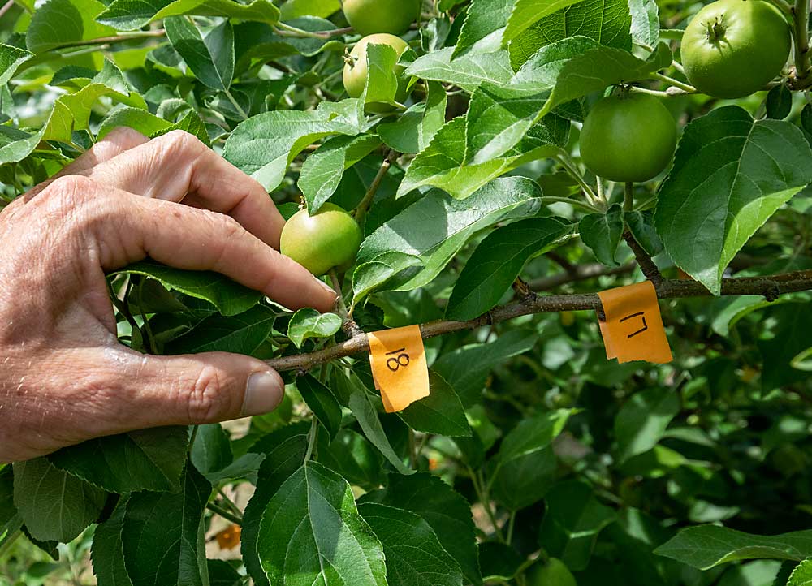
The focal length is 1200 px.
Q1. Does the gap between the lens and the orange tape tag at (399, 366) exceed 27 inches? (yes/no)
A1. No

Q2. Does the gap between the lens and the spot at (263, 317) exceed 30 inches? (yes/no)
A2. No

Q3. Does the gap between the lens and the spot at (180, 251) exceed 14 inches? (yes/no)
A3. Yes

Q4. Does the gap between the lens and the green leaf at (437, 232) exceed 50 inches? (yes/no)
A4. No

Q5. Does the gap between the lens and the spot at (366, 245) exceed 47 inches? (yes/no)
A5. No

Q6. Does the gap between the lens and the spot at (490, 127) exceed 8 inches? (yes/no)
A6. Yes

